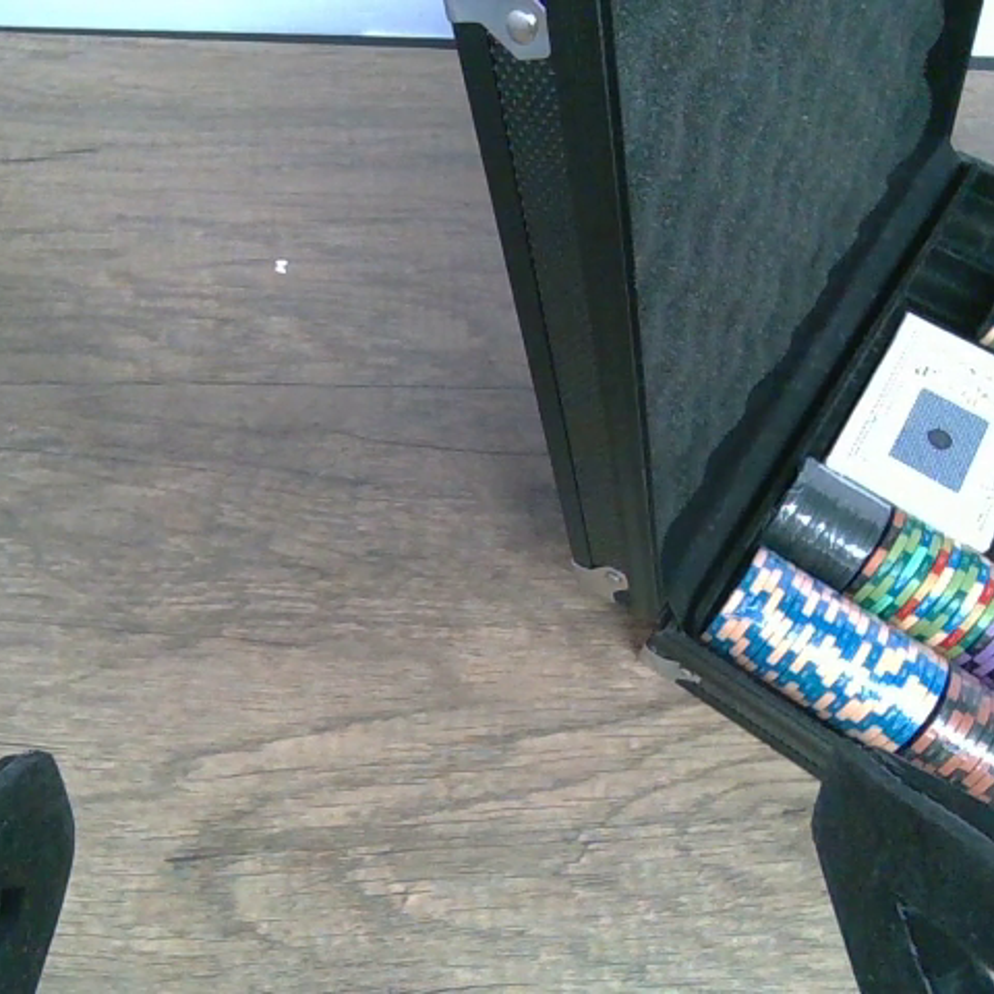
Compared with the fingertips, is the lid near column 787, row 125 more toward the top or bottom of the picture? top
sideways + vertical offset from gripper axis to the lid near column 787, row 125 10.6 centimeters to the right, 7.3 centimeters up
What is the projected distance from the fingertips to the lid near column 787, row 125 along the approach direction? 19.9 centimeters
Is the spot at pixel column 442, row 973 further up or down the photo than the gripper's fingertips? down
